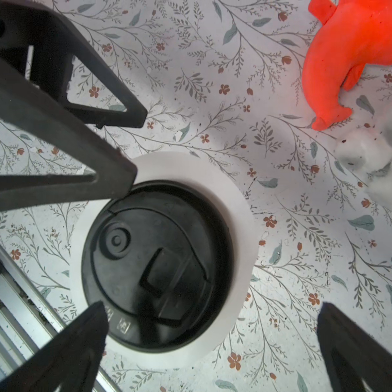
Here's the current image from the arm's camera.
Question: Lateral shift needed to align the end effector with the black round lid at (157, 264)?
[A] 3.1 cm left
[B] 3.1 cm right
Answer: A

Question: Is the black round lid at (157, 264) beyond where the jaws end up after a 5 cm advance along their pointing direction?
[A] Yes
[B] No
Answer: B

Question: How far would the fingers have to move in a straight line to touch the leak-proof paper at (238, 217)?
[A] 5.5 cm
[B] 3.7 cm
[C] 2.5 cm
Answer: A

